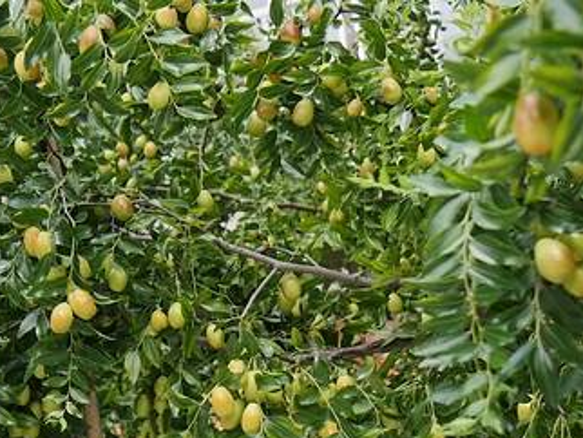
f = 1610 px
Please tell me the depth of the tree branch at [299, 266] as seen from the camera.
Options: 3.02m | 0.55m | 1.71m | 0.97m
1.71m
